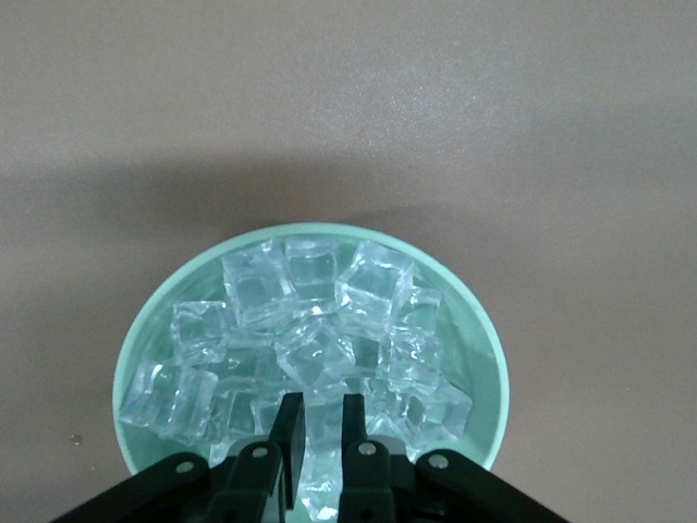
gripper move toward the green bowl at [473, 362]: Right by 5.4 cm, up by 2.6 cm, back by 1.1 cm
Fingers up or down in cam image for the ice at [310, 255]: Up
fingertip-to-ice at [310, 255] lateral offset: Left by 0.3 cm
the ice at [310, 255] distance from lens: 14.2 cm
